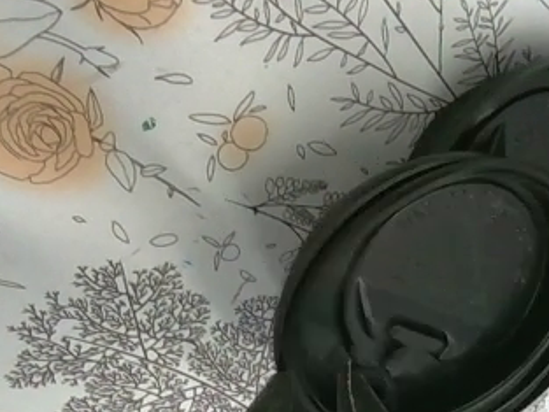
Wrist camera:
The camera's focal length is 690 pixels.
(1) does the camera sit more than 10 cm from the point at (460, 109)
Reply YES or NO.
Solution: YES
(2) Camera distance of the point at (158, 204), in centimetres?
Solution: About 18.6 cm from the camera.
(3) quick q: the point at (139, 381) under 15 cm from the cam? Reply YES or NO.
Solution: NO
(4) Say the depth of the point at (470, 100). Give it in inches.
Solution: Close to 7.6 in.
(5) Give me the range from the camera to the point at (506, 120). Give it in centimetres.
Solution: It's about 19.2 cm away.
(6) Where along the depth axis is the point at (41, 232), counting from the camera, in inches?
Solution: It's about 7.1 in away.
